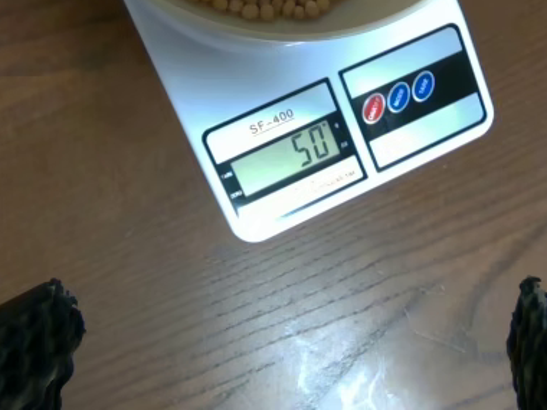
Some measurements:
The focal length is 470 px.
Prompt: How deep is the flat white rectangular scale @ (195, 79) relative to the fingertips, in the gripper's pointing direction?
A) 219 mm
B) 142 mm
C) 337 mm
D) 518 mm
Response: B

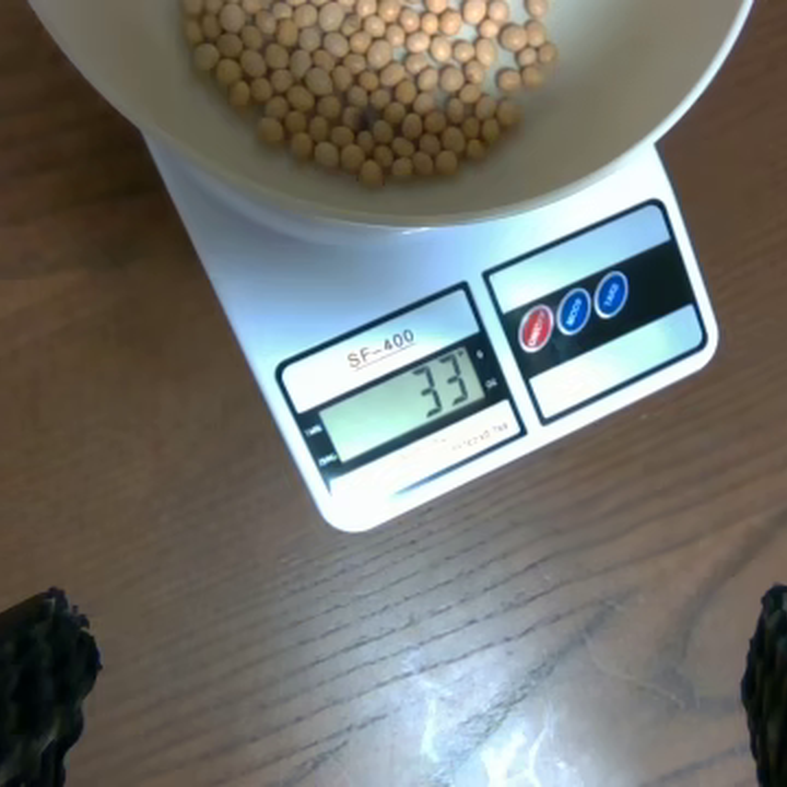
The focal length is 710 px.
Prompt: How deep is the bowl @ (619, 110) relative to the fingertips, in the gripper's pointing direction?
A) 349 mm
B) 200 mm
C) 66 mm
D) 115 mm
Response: D

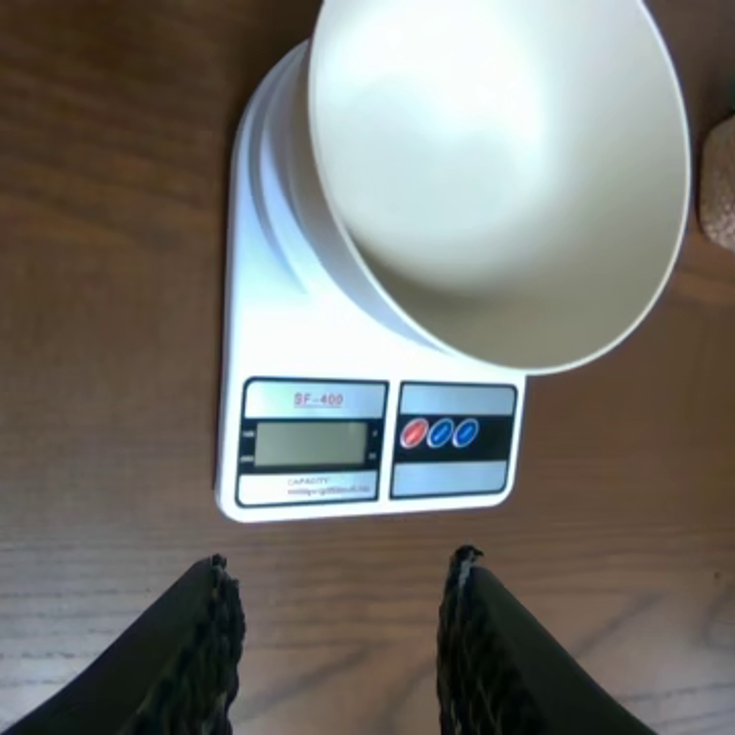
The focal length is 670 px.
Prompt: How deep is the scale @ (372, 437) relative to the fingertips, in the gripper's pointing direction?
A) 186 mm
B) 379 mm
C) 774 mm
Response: A

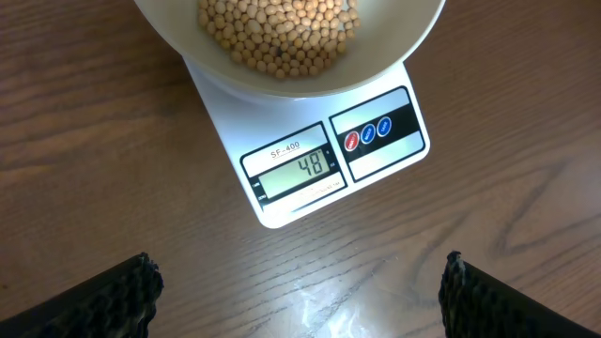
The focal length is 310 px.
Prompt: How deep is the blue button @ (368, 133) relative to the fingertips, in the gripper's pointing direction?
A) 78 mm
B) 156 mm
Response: B

